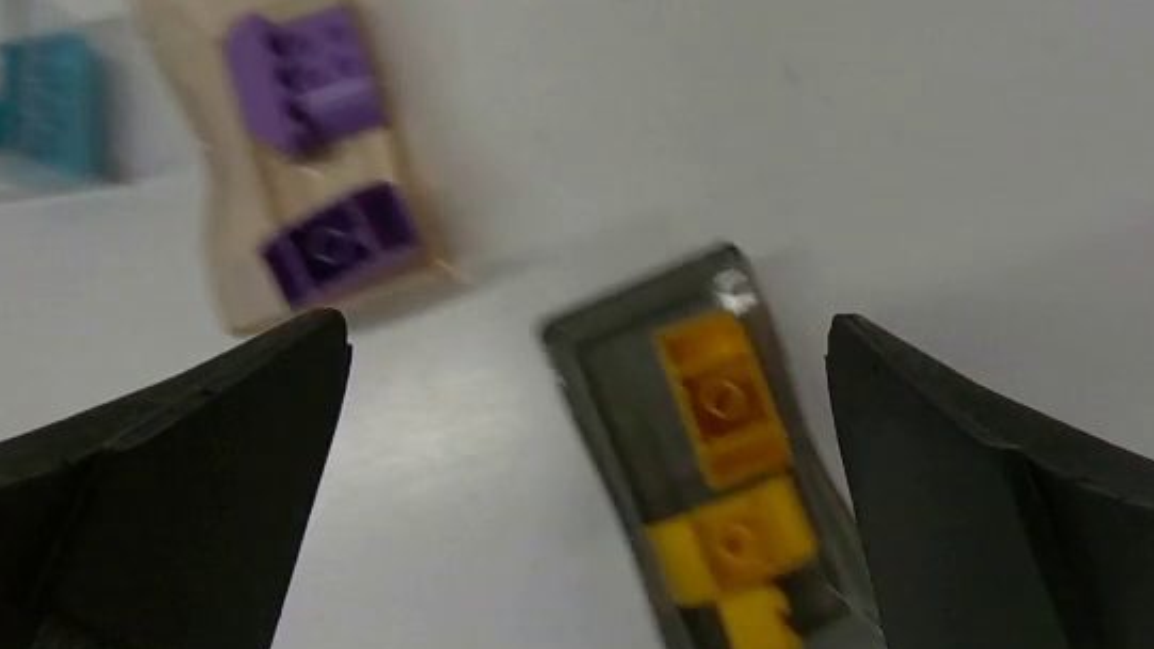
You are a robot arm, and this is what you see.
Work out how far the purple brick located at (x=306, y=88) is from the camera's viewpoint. Depth: 358 millimetres.
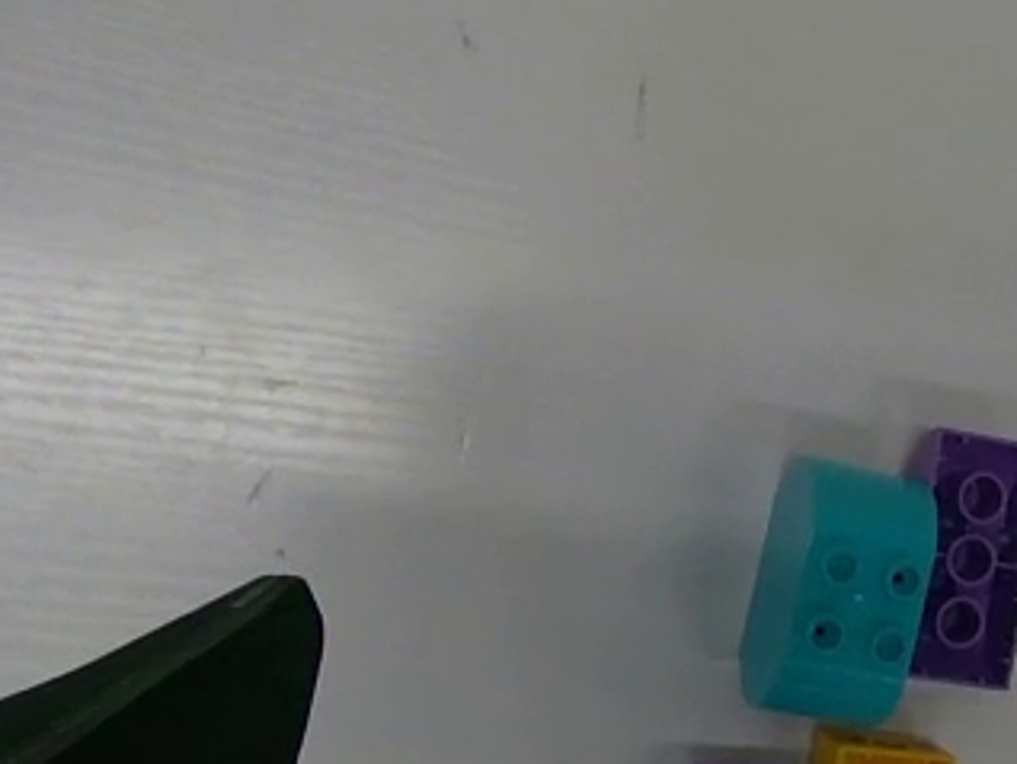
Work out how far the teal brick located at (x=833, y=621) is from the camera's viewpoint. Depth: 289 millimetres.
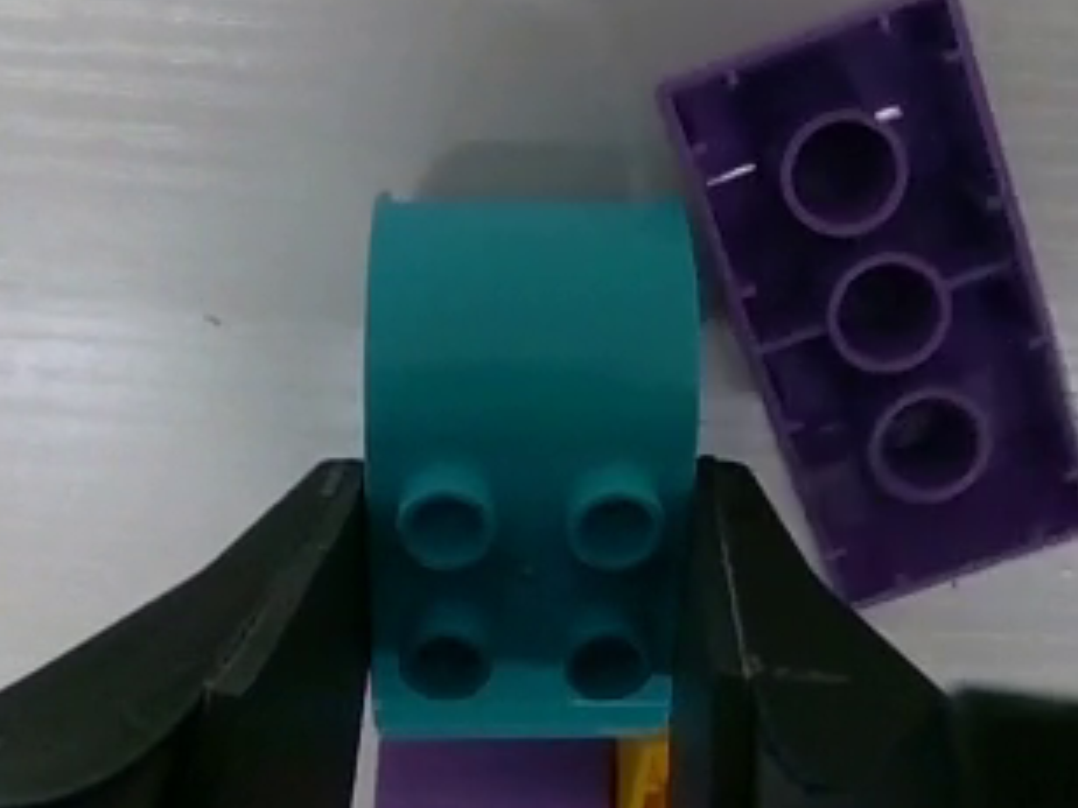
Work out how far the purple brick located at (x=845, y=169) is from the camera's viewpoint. Depth: 146 millimetres.
